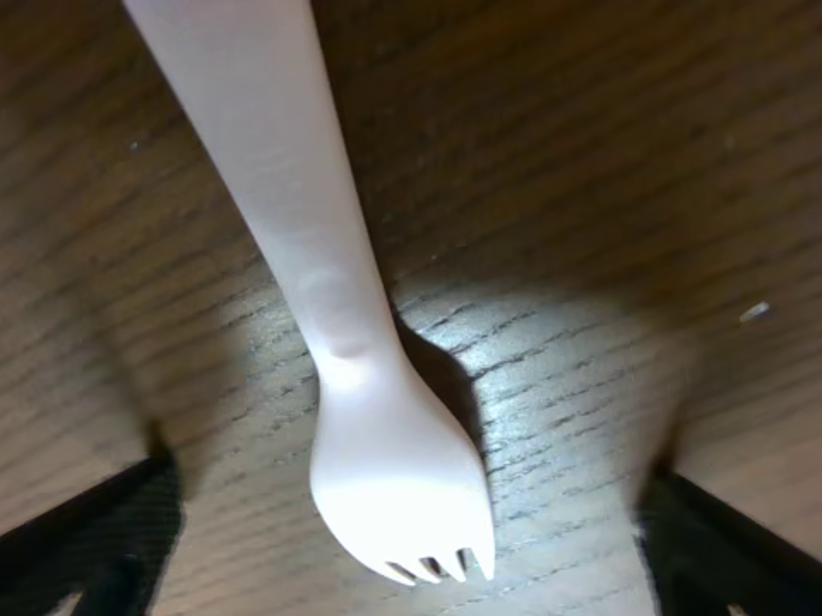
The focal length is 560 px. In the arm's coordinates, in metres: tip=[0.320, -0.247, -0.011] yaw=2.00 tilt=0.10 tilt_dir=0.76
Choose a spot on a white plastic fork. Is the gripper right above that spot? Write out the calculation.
White plastic fork: pixel (401, 497)
Spot straight below the gripper: (404, 509)
Offset right in the image ≈ -0.001 m
Offset up in the image ≈ 0.010 m
Image right, in the arm's axes = (cos(yaw), sin(yaw)) = (cos(2.00), sin(2.00)) = (-0.416, 0.909)
Image up, in the arm's axes = (-sin(yaw), cos(yaw)) = (-0.909, -0.416)
Move = offset right * image right + offset up * image up = -0.001 * (-0.416, 0.909) + 0.010 * (-0.909, -0.416) = (-0.009, -0.005) m
Goal = tip + move = (0.320, -0.247) + (-0.009, -0.005) = (0.311, -0.252) m
Length of the move = sqrt((-0.009)^2 + (-0.005)^2) = 0.010 m
Lined up (within 0.02 m)? 0.010 < 0.02, so yes
